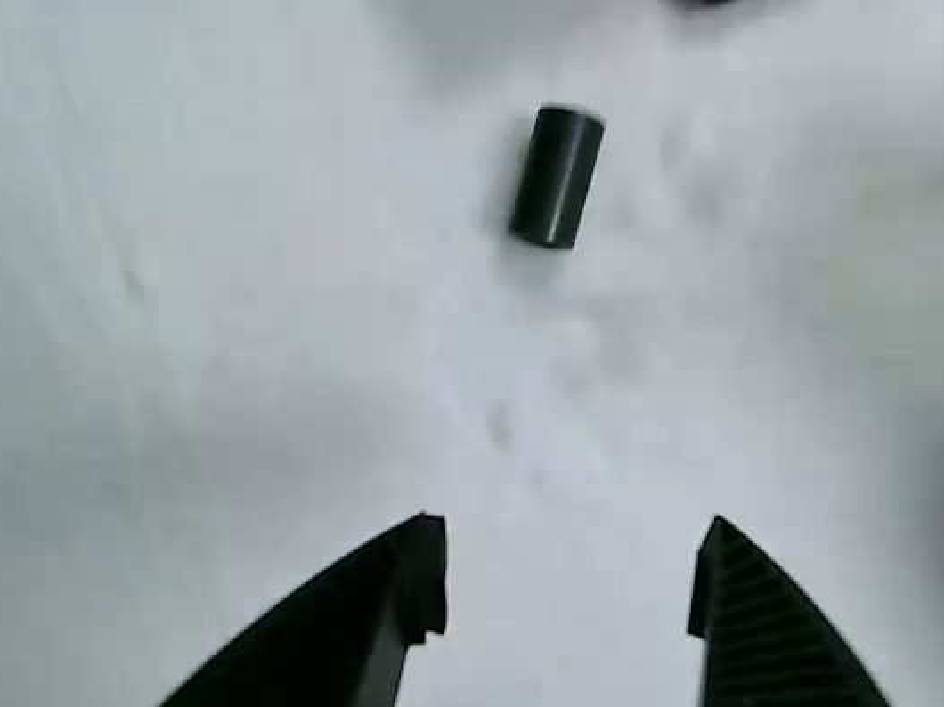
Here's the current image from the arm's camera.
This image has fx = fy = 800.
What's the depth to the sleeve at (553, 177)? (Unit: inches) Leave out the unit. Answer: 8.4
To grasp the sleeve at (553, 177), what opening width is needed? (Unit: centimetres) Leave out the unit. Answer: 1.8
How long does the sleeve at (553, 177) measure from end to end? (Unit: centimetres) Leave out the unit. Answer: 3.7
